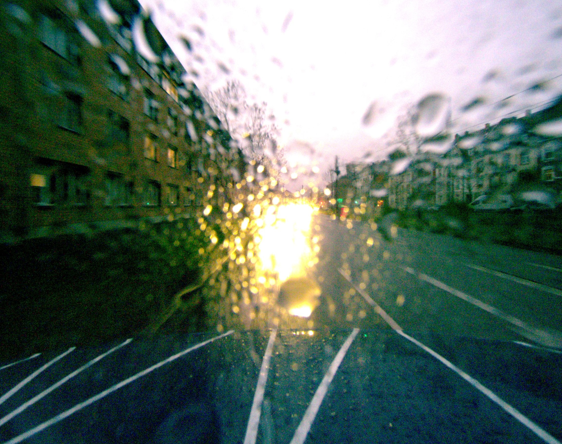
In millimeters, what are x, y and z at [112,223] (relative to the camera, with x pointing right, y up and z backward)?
(-9638, -41, -13598)

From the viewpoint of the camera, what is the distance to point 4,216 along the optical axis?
8193 mm

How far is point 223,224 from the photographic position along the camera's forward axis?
1809 centimetres

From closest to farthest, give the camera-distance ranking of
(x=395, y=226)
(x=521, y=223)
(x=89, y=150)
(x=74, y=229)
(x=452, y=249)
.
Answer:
(x=452, y=249), (x=74, y=229), (x=89, y=150), (x=395, y=226), (x=521, y=223)

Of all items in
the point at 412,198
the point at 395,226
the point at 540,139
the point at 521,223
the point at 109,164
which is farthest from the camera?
the point at 412,198

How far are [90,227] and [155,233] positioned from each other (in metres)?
3.06

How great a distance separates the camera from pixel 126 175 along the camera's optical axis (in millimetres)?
14785

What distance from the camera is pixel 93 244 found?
9.31m

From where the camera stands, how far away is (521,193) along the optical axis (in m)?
41.4

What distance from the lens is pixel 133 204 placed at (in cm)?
1662

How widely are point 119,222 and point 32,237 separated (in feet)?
16.6

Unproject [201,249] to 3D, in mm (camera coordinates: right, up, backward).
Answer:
(-2752, -940, -8404)

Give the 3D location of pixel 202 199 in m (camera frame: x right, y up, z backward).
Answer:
(-10.03, 2.87, -30.60)

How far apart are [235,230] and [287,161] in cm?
1583

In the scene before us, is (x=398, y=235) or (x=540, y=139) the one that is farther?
(x=540, y=139)

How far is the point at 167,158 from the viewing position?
66.1 ft

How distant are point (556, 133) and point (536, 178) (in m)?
6.72

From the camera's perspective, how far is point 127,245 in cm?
894

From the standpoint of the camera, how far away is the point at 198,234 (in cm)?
1200

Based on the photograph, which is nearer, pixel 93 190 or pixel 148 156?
pixel 93 190

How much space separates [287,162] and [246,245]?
61.0 ft

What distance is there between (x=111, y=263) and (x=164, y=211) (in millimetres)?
14767

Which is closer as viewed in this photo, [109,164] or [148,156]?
[109,164]
